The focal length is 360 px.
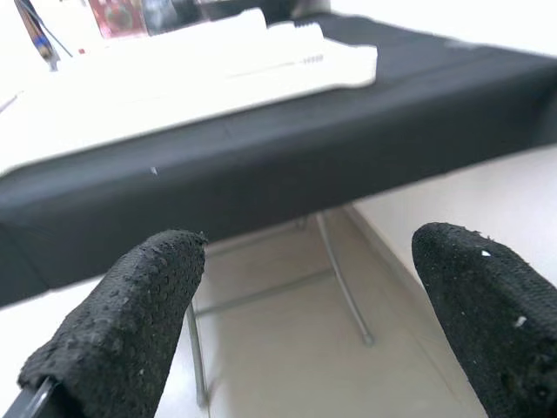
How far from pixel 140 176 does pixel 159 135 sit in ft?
0.291

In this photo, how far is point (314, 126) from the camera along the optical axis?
0.376 metres

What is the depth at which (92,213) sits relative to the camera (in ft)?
1.111

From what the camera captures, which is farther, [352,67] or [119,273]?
[352,67]

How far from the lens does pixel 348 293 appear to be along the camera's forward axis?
97.2 cm

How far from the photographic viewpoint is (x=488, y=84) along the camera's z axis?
405 millimetres

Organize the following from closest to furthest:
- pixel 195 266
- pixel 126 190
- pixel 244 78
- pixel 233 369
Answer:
pixel 195 266 → pixel 126 190 → pixel 244 78 → pixel 233 369

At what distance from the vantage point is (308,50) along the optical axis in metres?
0.436

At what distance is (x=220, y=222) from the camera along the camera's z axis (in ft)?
1.217

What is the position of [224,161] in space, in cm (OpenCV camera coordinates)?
(-5.7, -4.7, 35.2)

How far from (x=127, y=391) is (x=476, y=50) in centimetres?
62.0

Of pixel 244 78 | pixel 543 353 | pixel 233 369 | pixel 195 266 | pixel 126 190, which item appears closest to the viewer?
pixel 543 353

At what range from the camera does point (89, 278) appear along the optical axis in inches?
14.44

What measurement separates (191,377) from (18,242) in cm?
67.7

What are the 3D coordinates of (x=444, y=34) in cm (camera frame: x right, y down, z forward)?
(29.5, -31.6, 63.9)

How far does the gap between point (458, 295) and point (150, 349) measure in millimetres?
67

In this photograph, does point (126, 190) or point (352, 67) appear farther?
point (352, 67)

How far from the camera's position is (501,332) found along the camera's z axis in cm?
6.6

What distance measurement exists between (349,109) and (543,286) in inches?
13.92

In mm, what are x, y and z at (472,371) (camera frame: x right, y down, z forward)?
(41, 35, 77)

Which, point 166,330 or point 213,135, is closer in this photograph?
point 166,330

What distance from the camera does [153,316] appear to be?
0.226 feet

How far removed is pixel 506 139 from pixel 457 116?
0.265ft
